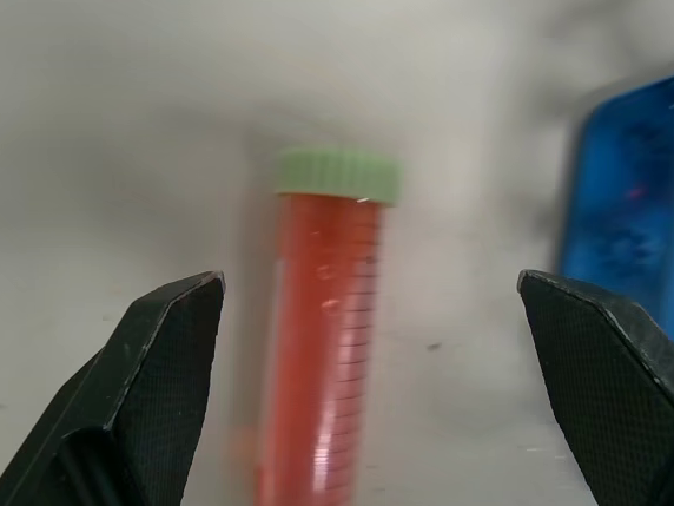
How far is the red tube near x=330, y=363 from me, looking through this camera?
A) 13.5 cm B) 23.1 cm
A
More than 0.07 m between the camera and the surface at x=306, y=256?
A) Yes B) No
A
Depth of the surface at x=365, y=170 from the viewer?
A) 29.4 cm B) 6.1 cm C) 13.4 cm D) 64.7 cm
C
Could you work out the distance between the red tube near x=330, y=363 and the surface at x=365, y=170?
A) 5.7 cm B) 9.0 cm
A
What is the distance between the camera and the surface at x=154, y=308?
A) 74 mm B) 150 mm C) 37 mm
A
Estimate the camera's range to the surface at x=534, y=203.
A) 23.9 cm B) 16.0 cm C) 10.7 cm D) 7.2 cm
B
